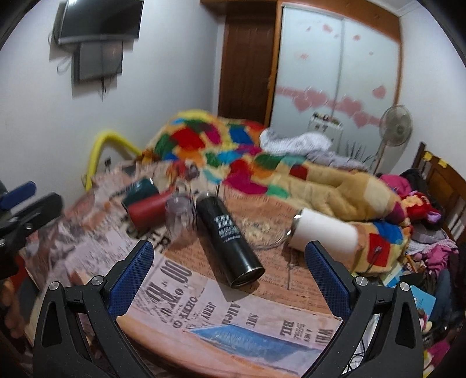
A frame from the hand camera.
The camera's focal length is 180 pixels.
Suppose a camera move to centre the white cup is too small. Which side of centre will the white cup still be on, left or right?
right
Swiping on a touchscreen showing this image from the white cup straight over to the black tumbler, would the swipe go left or right?
left
